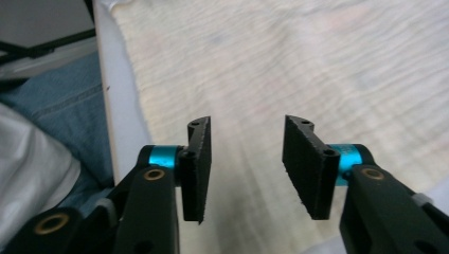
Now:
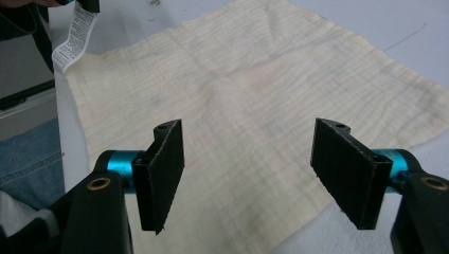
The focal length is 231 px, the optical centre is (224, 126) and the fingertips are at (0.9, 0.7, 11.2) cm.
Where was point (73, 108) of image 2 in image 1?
[119, 39]
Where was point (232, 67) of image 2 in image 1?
[309, 7]
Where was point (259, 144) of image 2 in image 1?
[349, 95]
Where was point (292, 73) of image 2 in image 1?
[388, 18]
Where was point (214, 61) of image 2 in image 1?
[285, 1]
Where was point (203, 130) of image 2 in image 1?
[276, 75]
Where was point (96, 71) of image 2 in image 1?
[145, 4]
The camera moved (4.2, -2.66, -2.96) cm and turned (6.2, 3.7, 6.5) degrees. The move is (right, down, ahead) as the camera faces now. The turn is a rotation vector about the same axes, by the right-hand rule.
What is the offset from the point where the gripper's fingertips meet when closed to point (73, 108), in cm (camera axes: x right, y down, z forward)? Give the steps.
In image 1: (119, 39)
Lens distortion: small
With the camera's turn undone = (119, 39) rotated by (-6.2, -3.7, -6.5) degrees = (96, 77)
Shift in y = 77 - 108 = -31 px
Pixels from centre = 77 - 126 = -49 px
Depth = (focal length * move down - pixels from centre * move ahead) / shift = (231 * (-2.66) - (-49) * (-2.96)) / (-31) = (-614.46 - 145.04) / (-31) = -759.5 / (-31) = 24.5 cm
Right of the camera = (x - centre x) * depth / focal length = (73 - 224) * 24.5 / 231 = -16.0 cm
Down from the camera = (y - centre y) * depth / focal length = (108 - 126) * 24.5 / 231 = -1.9 cm
From the fingertips = (right, down, depth) - fingertips = (-16.0, -1.9, 24.5) - (0.9, 0.7, 11.2) = (-16.9, -2.6, 13.3) cm
Between the fingers? no
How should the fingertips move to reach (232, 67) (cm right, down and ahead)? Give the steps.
In image 1: (309, 7)
Lens distortion: small
With the camera's turn undone = (309, 7) rotated by (-6.2, -3.7, -6.5) degrees = (277, 32)
Shift in x = 277 - 232 = 45 px
Pixels from centre = 277 - 224 = 53 px
Depth = (focal length * move right - pixels from centre * move ahead) / shift = (231 * 4.2 - 53 * (-2.96)) / 45 = (970.2 - (-156.88)) / 45 = 1127.08 / 45 = 25.0 cm
Right of the camera = (x - centre x) * depth / focal length = (232 - 224) * 25.0 / 231 = 0.9 cm
Down from the camera = (y - centre y) * depth / focal length = (67 - 126) * 25.0 / 231 = -6.4 cm
From the fingertips = (right, down, depth) - fingertips = (0.9, -6.4, 25.0) - (0.9, 0.7, 11.2) = (0.0, -7.1, 13.8) cm
Between the fingers? no
